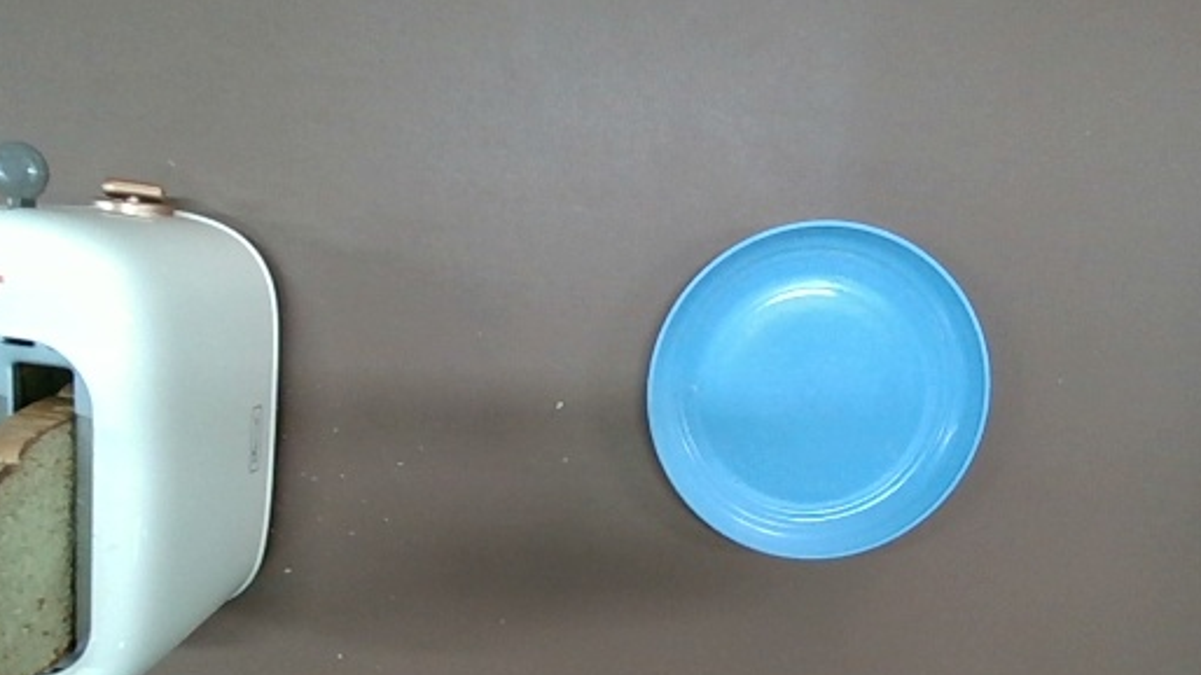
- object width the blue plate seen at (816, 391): 7.8 inches
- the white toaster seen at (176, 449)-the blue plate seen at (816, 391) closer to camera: the white toaster
